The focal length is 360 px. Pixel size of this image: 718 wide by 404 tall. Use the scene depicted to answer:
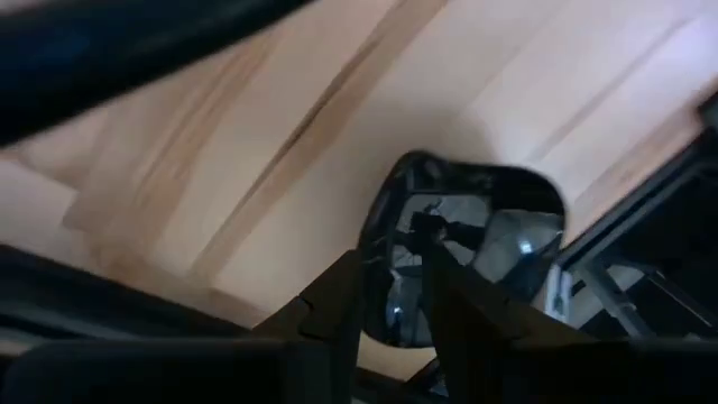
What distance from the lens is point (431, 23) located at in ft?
0.367

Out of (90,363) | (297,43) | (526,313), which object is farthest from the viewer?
(297,43)

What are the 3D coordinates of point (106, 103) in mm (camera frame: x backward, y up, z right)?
(-105, 30, -75)

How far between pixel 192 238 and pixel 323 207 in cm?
5.0

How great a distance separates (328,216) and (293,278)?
35 mm

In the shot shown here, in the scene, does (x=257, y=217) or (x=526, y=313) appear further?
(x=257, y=217)

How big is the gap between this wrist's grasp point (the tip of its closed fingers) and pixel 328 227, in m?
0.044

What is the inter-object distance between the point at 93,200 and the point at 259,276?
6.5cm

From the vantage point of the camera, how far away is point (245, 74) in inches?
4.28

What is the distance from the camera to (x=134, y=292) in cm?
14.1

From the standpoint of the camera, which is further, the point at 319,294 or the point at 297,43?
the point at 297,43

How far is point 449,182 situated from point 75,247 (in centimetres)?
13.2

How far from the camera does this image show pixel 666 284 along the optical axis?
192mm

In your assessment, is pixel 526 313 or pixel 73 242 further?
pixel 73 242

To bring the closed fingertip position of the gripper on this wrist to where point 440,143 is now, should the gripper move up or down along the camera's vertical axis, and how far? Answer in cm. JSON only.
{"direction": "up", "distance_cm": 4.2}

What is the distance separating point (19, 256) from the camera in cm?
12.1

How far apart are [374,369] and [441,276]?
14.3cm

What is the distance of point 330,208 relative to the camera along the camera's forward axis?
141 millimetres

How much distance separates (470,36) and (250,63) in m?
0.070

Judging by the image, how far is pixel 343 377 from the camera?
0.072 metres

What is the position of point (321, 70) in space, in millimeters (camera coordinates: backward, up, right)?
(-113, 42, -12)

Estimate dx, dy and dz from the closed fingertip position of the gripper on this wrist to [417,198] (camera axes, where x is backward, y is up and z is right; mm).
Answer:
(-9, 22, 8)

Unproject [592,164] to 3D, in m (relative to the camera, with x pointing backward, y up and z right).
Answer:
(-0.157, 0.018, 0.101)

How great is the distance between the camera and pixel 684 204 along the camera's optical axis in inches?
7.04

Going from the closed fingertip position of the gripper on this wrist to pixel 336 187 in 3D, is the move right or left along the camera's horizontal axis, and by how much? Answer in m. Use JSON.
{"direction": "left", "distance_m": 0.020}

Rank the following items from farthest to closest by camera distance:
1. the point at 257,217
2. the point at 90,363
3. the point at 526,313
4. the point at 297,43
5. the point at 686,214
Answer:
the point at 686,214 > the point at 257,217 > the point at 297,43 > the point at 526,313 > the point at 90,363

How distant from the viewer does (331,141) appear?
127mm
